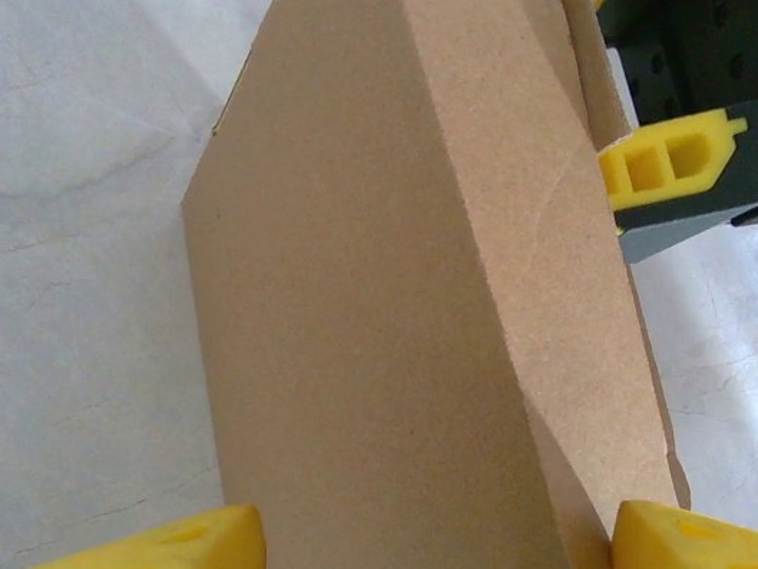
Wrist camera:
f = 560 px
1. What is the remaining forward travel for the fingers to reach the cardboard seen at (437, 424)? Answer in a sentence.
The approach depth from the fingertips to the cardboard is about 13 millimeters.
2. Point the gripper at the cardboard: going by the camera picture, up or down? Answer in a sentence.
To point right at the cardboard, the image-frame shift for the gripper is up.
